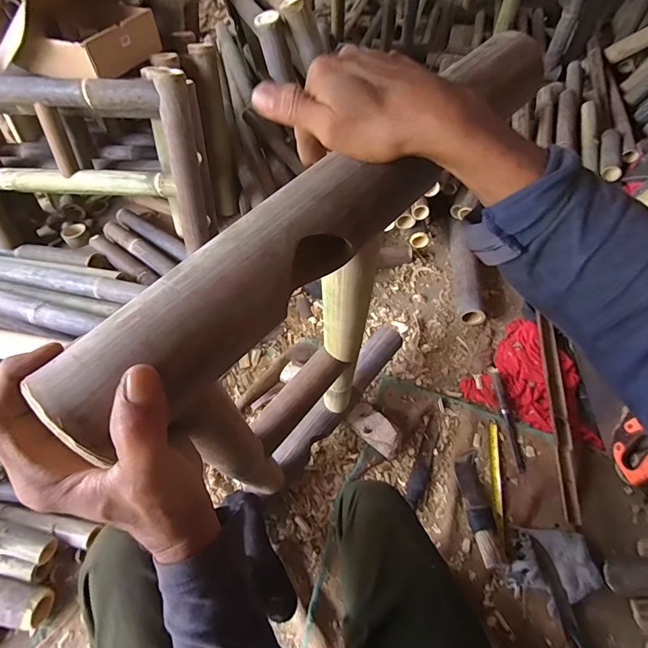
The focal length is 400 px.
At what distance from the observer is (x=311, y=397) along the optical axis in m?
0.600

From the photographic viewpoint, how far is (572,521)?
82.3 centimetres

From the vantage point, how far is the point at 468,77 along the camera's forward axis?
34.6 cm

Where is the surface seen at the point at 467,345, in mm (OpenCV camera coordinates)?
(387, 59, 1099)

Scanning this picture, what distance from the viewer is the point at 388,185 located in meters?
0.302

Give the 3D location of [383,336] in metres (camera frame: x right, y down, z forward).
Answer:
(0.140, 0.030, 0.964)

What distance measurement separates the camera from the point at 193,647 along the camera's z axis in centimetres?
25.7

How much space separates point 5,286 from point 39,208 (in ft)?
1.388

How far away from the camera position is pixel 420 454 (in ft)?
3.057

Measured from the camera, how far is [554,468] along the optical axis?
35.82 inches

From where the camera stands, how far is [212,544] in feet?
0.895

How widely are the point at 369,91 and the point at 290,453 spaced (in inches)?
29.40

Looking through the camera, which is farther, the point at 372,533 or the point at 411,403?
the point at 411,403

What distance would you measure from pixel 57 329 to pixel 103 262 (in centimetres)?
28.8

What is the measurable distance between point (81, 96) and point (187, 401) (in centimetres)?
100.5

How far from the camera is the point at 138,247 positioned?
125.6 cm

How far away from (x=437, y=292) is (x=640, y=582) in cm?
75.9

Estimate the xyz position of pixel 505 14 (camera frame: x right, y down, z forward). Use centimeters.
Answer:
(76.1, -129.5, 168.6)

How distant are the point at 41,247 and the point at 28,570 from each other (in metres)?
0.923

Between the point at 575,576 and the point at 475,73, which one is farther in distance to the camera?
the point at 575,576

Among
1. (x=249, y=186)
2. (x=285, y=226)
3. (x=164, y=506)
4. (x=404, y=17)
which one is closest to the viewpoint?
(x=164, y=506)

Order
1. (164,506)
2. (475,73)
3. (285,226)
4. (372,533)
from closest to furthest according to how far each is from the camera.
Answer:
(164,506) < (285,226) < (475,73) < (372,533)

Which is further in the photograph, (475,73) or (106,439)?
(475,73)
